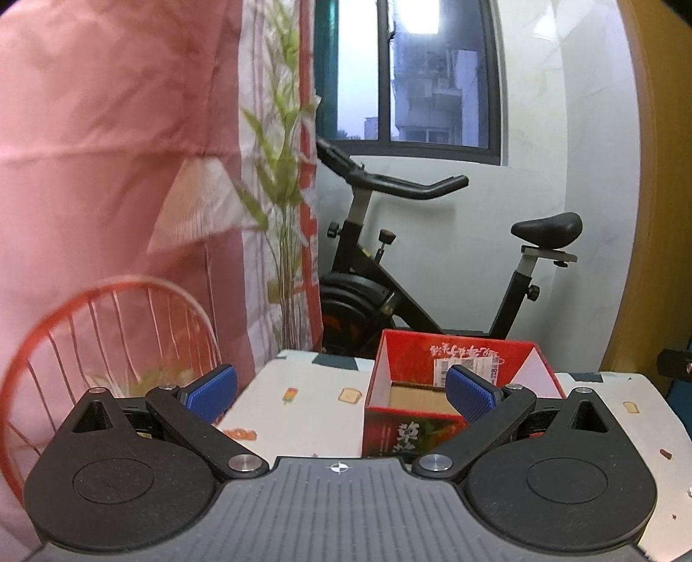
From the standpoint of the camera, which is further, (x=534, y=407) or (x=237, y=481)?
(x=534, y=407)

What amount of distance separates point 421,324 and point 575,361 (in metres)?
0.622

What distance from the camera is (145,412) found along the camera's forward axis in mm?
79

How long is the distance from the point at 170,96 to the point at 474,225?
1.155 meters

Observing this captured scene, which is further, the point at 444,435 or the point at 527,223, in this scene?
the point at 527,223

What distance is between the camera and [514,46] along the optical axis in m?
1.072

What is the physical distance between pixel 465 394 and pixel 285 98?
75.1 centimetres

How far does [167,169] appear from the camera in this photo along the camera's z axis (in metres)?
0.352

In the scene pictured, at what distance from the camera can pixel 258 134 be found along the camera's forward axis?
567 mm

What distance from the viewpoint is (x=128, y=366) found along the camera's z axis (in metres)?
0.319

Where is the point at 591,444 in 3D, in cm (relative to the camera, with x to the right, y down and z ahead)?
(6.0, 3.7, 5.3)

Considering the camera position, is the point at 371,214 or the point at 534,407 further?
the point at 371,214

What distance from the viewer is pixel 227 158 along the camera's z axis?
18.97 inches

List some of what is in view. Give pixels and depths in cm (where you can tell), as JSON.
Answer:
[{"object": "white patterned cloth", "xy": [303, 407], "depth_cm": 55.1}, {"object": "pink curtain", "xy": [108, 151], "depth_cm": 25.3}, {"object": "green plant", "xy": [281, 195], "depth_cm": 69.8}, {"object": "red cardboard box", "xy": [459, 359]}, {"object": "black exercise bike", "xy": [395, 285]}]

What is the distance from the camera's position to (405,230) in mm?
1285

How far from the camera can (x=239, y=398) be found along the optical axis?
57.0 cm

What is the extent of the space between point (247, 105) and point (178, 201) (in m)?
0.256

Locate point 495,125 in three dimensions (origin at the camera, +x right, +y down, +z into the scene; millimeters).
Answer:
(763, -816, 1312)
